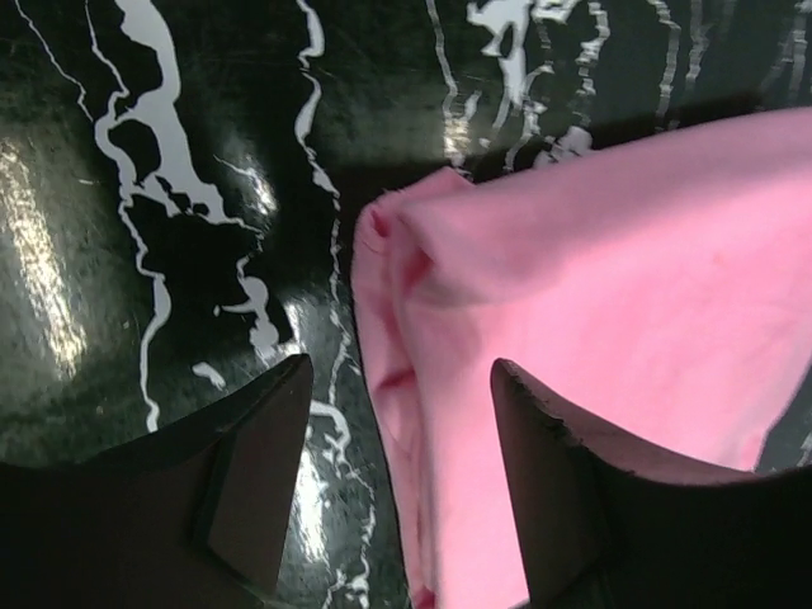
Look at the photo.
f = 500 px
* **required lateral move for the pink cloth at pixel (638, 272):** right
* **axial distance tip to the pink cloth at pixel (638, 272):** 3 cm
